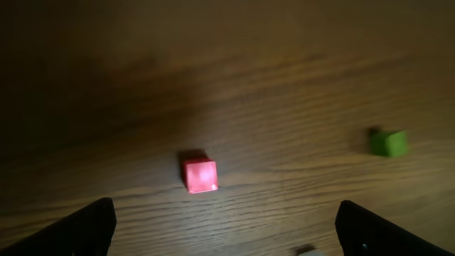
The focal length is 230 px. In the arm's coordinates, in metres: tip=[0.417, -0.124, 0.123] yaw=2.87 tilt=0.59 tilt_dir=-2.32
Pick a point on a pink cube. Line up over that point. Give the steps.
Pink cube: at (199, 175)
Going straight down, the gripper lands at: (189, 175)
Error right in the image ≈ 0.009 m
Error up in the image ≈ -0.001 m
Image right, in the arm's axes = (cos(yaw), sin(yaw)) = (cos(2.87), sin(2.87)) = (-0.963, 0.268)
Image up, in the arm's axes = (-sin(yaw), cos(yaw)) = (-0.268, -0.963)
Move = error right * image right + error up * image up = 0.009 * (-0.963, 0.268) + (-0.001) * (-0.268, -0.963) = (-0.008, 0.003) m
Goal = tip + move = (0.417, -0.124) + (-0.008, 0.003) = (0.409, -0.121) m
Distance to move = sqrt((-0.008)^2 + 0.003^2) = 0.009 m
Lined up to begin with (within 0.02 m)? 0.009 < 0.02, so yes
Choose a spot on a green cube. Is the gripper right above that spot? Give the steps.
Green cube: at (387, 142)
Going straight down, the gripper lands at: (189, 175)
Error right in the image ≈ 0.228 m
Error up in the image ≈ 0.033 m
Image right, in the arm's axes = (cos(yaw), sin(yaw)) = (cos(2.87), sin(2.87)) = (-0.963, 0.268)
Image up, in the arm's axes = (-sin(yaw), cos(yaw)) = (-0.268, -0.963)
Move = error right * image right + error up * image up = 0.228 * (-0.963, 0.268) + 0.033 * (-0.268, -0.963) = (-0.228, 0.029) m
Goal = tip + move = (0.417, -0.124) + (-0.228, 0.029) = (0.189, -0.095) m
Distance to move = sqrt((-0.228)^2 + 0.029^2) = 0.230 m
Lined up (within 0.02 m)? 0.230 >= 0.02, so no
